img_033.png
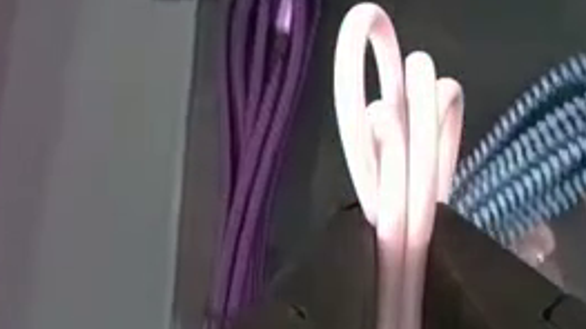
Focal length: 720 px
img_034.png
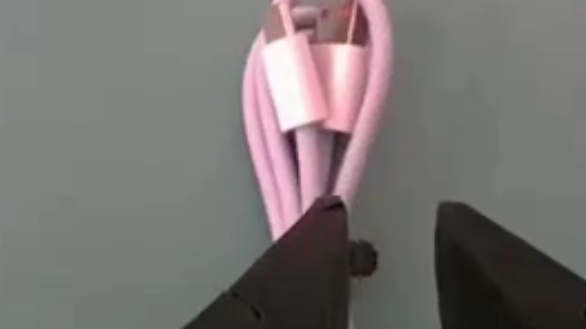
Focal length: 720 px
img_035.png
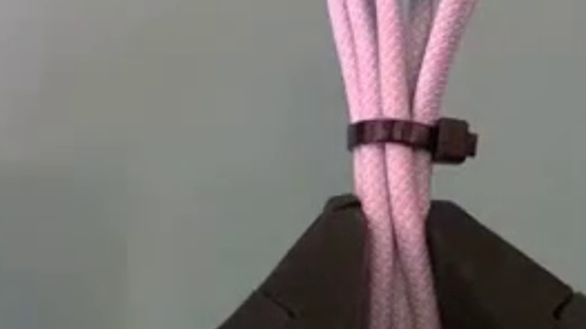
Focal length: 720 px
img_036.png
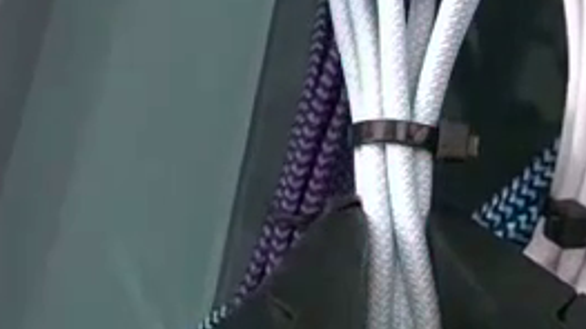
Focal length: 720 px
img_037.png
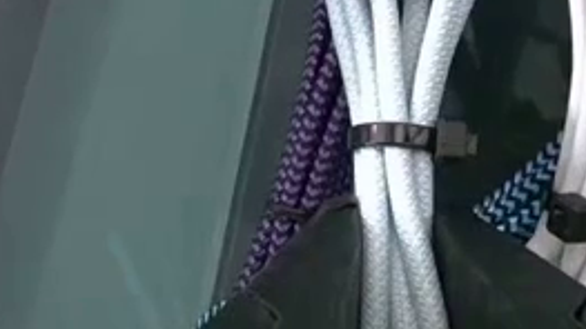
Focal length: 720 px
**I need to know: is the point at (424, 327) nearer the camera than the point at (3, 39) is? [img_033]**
yes

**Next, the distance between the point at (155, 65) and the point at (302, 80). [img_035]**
Measured in 3D, the distance from the point at (155, 65) to the point at (302, 80) is 5.5 cm.

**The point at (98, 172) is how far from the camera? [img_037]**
The depth of the point at (98, 172) is 18.5 cm.

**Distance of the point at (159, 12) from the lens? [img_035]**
The point at (159, 12) lies at roughly 26.8 cm from the camera.

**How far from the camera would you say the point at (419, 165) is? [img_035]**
The depth of the point at (419, 165) is 10.0 cm.

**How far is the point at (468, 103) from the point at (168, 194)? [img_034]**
The direct distance between the point at (468, 103) and the point at (168, 194) works out to 7.2 cm.

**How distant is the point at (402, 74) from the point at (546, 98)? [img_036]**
The point at (546, 98) and the point at (402, 74) sit about 5.0 cm from each other.

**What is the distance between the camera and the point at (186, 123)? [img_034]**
Along the camera's viewing axis, the point at (186, 123) is 15.7 cm out.

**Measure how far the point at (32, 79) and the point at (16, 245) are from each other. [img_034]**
The Euclidean distance from the point at (32, 79) to the point at (16, 245) measures 3.5 cm.

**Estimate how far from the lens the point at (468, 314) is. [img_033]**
The point at (468, 314) has a depth from the camera of 7.3 cm.

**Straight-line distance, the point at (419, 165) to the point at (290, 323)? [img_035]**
Going straight from the point at (419, 165) to the point at (290, 323) covers 3.9 cm.

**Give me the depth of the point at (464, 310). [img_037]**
From the lens, the point at (464, 310) is about 8.5 cm away.

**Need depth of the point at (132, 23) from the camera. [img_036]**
The point at (132, 23) is at a depth of 18.4 cm.

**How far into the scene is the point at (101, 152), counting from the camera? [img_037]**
Seen from the camera, the point at (101, 152) lies at a depth of 18.5 cm.

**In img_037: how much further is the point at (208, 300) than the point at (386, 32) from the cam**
The depth offset of the point at (208, 300) relative to the point at (386, 32) is 7.2 cm.

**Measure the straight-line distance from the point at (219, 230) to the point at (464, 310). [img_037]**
As the crow flies, the point at (219, 230) to the point at (464, 310) is 9.5 cm.

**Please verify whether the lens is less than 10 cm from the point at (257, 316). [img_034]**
yes

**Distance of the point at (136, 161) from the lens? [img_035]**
The point at (136, 161) lies at roughly 26.4 cm from the camera.

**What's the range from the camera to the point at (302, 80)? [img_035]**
The picture puts the point at (302, 80) at a depth of 25.7 cm.

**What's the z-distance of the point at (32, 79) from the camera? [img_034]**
The z-distance from the camera to the point at (32, 79) is 15.5 cm.

